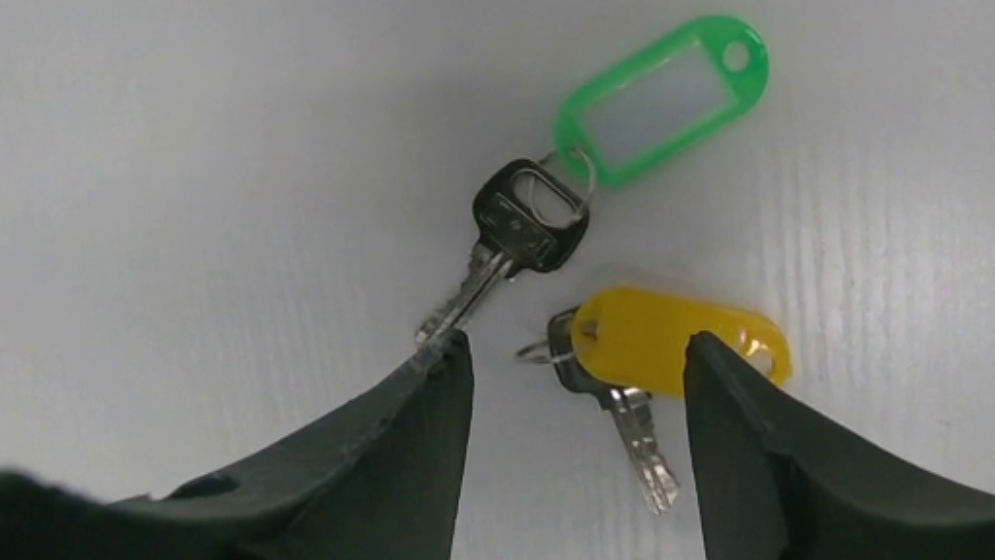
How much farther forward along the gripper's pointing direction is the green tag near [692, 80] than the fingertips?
About 0.05 meters.
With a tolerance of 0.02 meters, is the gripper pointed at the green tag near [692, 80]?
no
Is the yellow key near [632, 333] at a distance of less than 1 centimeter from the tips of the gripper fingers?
no
